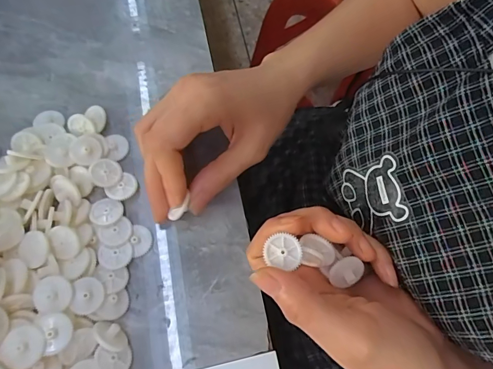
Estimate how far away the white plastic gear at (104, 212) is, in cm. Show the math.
Edges: (89, 212), (123, 212)
Real size ≈ 2.4 cm
Size in the image = 123 - 89 = 34 px
Focal length ≈ 370 px
Distance from the camera = focal length * real size / size in the image = 370 * 2.4 / 34 = 26.1 cm
